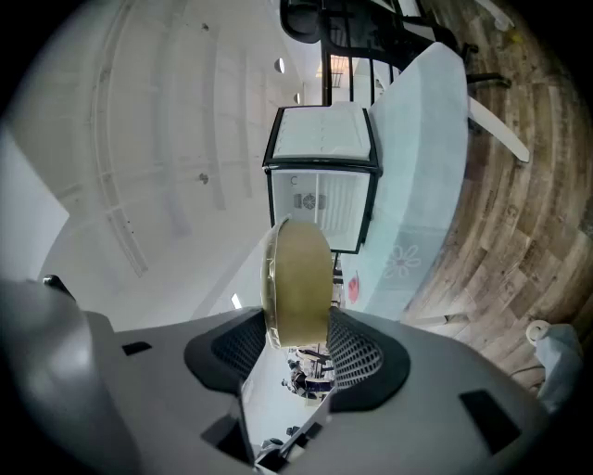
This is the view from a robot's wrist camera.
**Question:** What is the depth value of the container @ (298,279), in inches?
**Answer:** Its depth is about 3.7 in.

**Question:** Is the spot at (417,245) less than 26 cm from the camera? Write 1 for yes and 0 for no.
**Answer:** 0

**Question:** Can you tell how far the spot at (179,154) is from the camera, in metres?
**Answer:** Its depth is about 1.603 m.

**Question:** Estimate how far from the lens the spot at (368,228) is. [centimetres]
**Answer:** Roughly 60.3 cm from the viewpoint.

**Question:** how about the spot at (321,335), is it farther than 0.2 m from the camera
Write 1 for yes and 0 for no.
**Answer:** 0

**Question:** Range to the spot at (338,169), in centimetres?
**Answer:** Maybe 47.5 cm.

